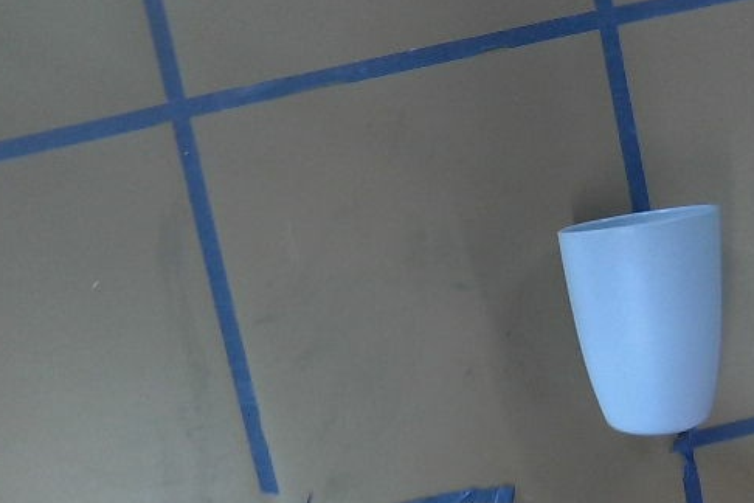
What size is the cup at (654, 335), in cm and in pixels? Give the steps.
Physical size ≈ 12.3 cm
Edge pixels: (637, 212), (669, 434)
Size in the image = √((669 − 637)² + (434 − 212)²) = 224 px
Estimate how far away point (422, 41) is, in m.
0.385
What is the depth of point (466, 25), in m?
0.385
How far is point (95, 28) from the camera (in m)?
0.377
